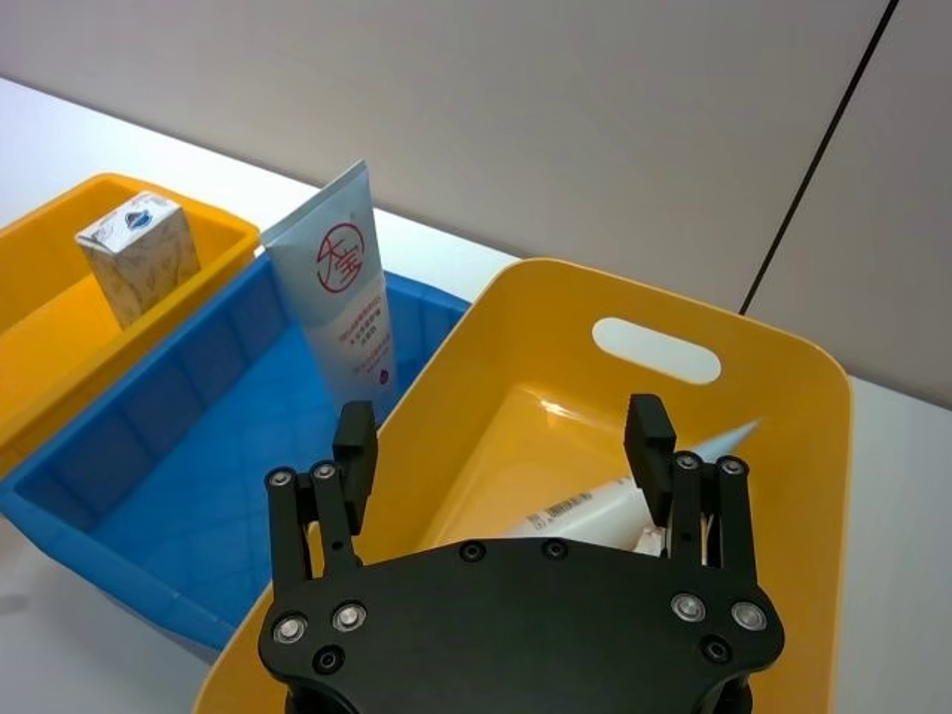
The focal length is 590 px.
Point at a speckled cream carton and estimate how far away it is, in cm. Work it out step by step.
Location: (140, 249)
Edges: (99, 282), (188, 224)
Span in the image = √((188 − 99)² + (282 − 224)²) = 106 px
Actual span ≈ 6.9 cm
Distance from the camera = focal length × actual span / span in the image = 590 × 6.9 / 106 = 38.4 cm
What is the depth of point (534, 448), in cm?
38.5
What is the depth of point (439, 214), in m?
0.535
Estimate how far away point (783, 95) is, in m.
0.310
